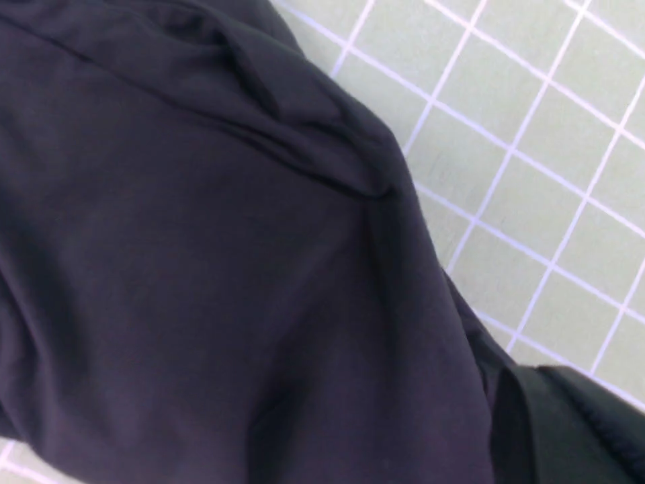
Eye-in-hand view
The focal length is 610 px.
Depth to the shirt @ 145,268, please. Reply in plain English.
The z-distance from the camera to the shirt @ 145,268 is 10.8 in.
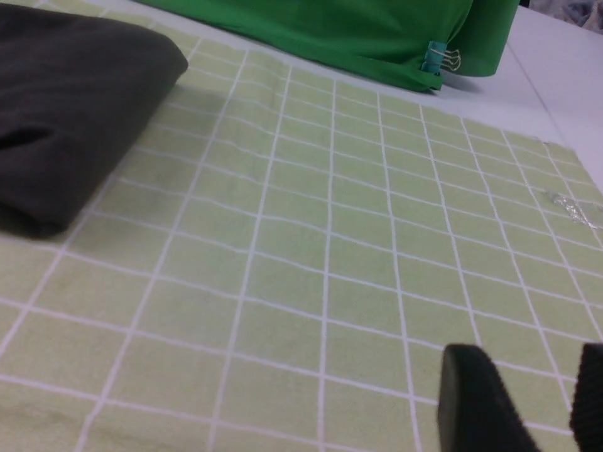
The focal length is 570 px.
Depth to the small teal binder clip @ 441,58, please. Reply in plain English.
The z-distance from the camera to the small teal binder clip @ 441,58 is 21.5 in.
